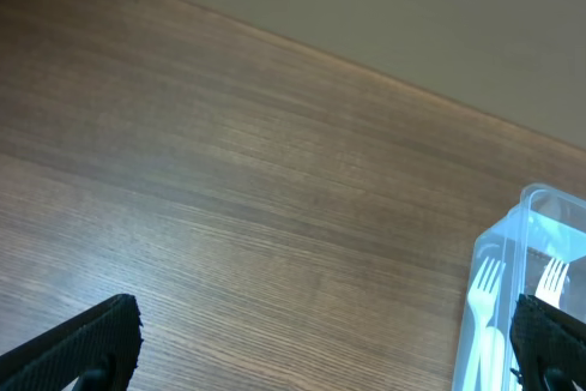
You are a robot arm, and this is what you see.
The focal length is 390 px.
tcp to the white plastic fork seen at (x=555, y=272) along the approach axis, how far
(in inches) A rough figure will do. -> 10
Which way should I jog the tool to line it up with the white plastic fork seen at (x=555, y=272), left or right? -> right
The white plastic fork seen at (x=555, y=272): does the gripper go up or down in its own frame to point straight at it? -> down
